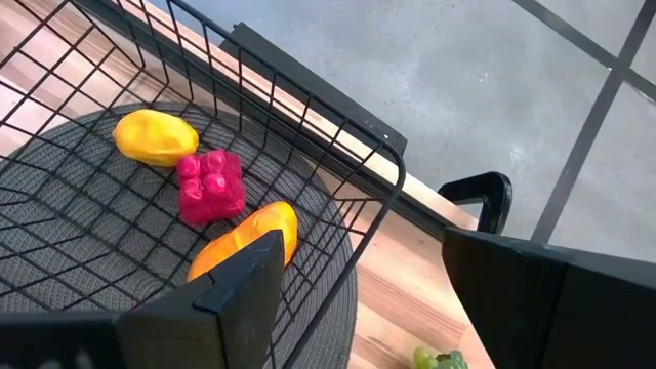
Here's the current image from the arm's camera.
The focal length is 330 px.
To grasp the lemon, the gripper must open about 1.9 in.
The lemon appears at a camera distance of 11.1 in.
